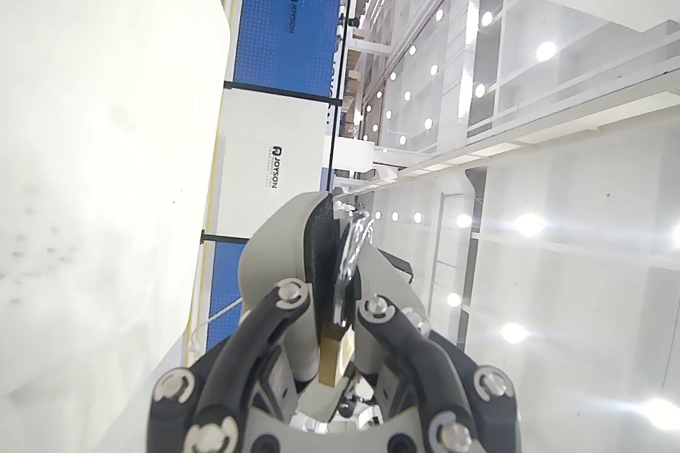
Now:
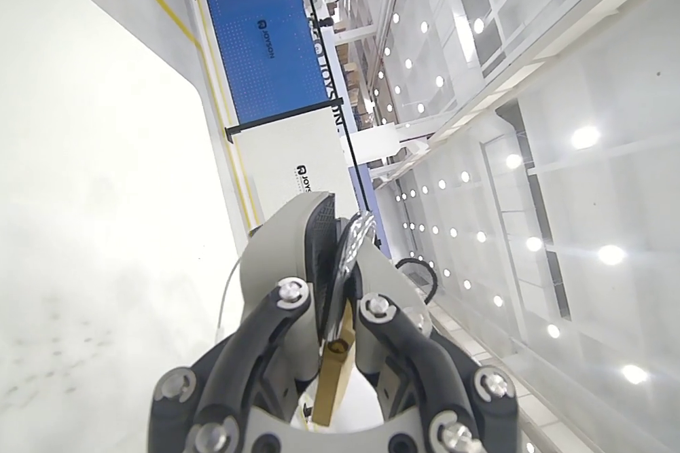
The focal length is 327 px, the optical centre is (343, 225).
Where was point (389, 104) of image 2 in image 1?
[376, 124]
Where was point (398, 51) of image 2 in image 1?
[402, 81]
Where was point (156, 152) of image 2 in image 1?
[177, 75]
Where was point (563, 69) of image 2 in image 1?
[534, 159]
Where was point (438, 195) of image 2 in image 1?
[387, 225]
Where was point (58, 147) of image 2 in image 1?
[98, 25]
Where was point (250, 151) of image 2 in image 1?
[233, 112]
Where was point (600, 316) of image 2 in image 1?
hidden
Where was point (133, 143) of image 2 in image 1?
[162, 56]
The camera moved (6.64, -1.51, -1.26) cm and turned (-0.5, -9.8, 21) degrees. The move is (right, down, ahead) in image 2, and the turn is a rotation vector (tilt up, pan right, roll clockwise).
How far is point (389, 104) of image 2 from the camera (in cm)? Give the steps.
Same point in image 1: (376, 124)
Lens distortion: small
Without the rotation = (376, 124) rotated by (0.5, 9.8, -21) degrees = (392, 103)
Shift in x = 392 − 389 = 3 px, too small to triangulate
Estimated depth ≈ 706.8 cm
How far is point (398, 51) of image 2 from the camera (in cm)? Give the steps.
Same point in image 1: (402, 81)
Lens distortion: small
Without the rotation = (402, 81) rotated by (0.5, 9.8, -21) degrees = (402, 51)
Shift in x = 402 − 398 = 4 px, too small to triangulate
Estimated depth ≈ 664.4 cm
